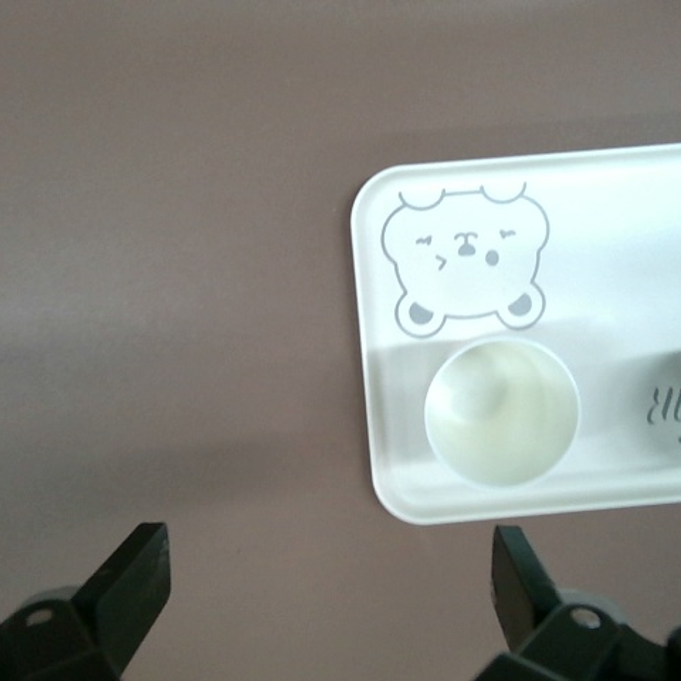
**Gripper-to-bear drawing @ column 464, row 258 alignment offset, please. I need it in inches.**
2.8 right; 4.0 up

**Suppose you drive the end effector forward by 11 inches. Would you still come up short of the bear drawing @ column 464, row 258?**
No.

